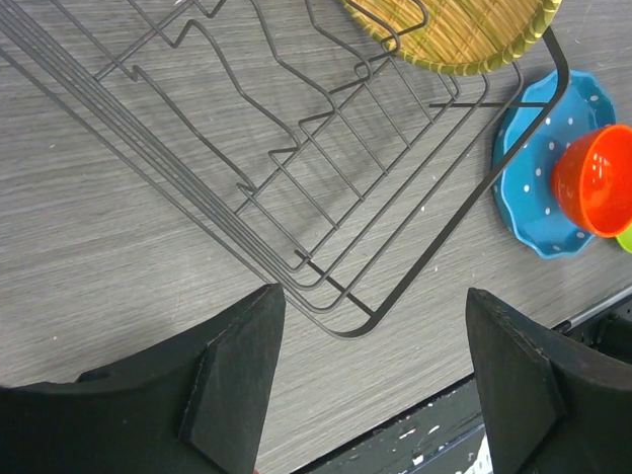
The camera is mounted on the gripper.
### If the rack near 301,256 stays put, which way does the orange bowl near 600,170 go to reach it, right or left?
Left.

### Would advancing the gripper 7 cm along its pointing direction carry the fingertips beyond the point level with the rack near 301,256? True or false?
False.

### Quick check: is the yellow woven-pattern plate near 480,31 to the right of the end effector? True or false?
True.

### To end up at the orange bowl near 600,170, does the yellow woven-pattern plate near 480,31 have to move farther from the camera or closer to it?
Farther.

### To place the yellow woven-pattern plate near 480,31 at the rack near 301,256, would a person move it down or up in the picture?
Down.

